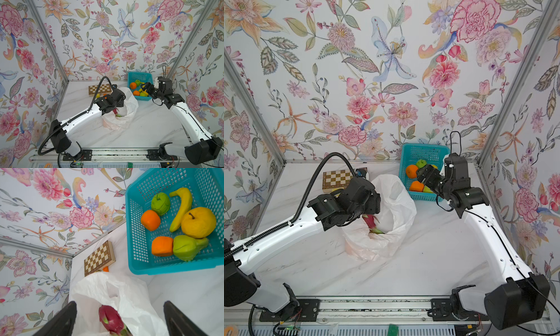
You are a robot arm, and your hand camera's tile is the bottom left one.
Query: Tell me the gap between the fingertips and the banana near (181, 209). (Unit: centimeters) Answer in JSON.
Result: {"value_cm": 35}
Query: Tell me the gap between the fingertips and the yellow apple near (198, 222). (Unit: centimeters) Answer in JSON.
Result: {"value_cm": 28}
